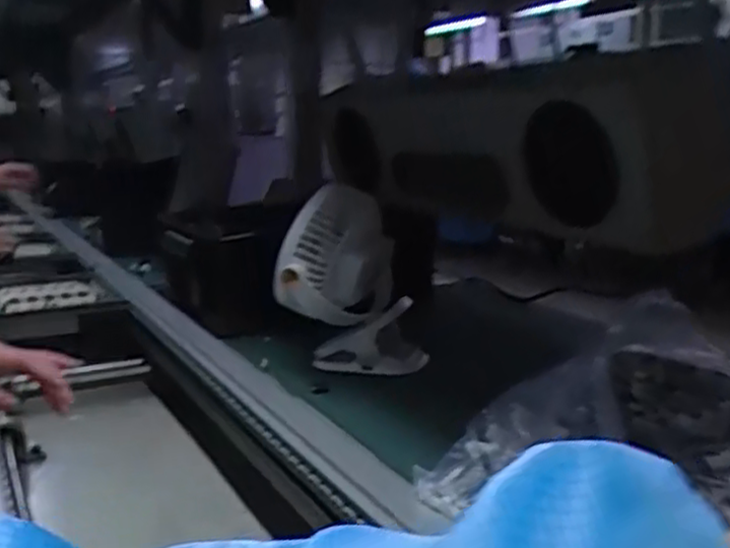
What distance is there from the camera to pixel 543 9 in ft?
8.291

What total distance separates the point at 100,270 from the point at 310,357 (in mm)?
673

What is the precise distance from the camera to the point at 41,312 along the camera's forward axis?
1.086m

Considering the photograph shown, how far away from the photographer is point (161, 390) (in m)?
1.014

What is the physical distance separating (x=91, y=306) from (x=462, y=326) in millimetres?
583

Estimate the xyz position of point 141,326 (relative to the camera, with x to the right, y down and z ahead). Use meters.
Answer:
(-0.309, 0.073, 1.041)

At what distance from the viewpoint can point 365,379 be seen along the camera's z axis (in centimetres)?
77.3

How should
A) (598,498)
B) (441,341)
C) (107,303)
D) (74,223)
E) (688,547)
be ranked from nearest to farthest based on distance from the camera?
(688,547)
(598,498)
(441,341)
(107,303)
(74,223)

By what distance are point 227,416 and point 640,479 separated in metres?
0.572

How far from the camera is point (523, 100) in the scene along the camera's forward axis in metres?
0.737

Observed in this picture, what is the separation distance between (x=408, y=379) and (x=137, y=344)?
44.7cm

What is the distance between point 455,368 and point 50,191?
5.288ft

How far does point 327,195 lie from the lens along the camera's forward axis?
752mm

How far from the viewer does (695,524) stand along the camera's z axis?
8.04 inches

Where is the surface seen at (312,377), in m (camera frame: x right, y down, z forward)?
(-0.056, 0.110, 0.803)

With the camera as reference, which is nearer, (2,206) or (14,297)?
(14,297)

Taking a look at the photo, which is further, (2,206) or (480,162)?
(2,206)

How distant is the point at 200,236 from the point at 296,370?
0.280 metres

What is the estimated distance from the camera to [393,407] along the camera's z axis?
74.9 cm

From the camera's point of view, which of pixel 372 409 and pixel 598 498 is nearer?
pixel 598 498

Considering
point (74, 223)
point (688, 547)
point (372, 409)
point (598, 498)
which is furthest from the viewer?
point (74, 223)

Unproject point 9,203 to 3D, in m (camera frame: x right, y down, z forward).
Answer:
(-1.005, -0.198, 2.129)

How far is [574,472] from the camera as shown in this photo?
24.4 cm
